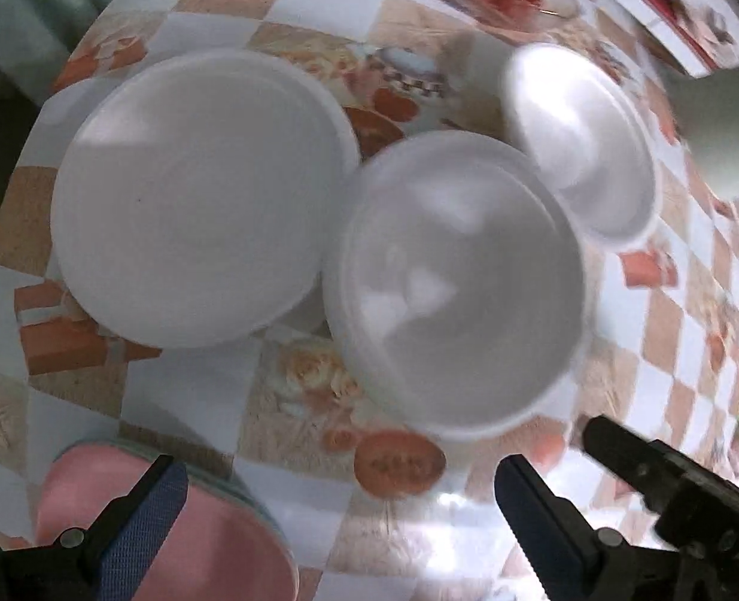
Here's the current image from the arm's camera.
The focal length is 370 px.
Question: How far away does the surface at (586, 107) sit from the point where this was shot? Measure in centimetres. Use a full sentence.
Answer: The camera sees the surface at (586, 107) at a depth of 20.8 cm.

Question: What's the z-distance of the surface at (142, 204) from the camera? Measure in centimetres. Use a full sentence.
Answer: Looking through the camera, the surface at (142, 204) is about 14.6 cm away.

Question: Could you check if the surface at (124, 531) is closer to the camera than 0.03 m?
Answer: no

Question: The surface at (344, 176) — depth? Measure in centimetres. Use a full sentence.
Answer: From the lens, the surface at (344, 176) is about 15.5 cm away.

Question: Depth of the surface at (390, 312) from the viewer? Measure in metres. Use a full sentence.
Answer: In this image, the depth of the surface at (390, 312) is roughly 0.171 m.

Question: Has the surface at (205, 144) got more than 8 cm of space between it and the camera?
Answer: yes

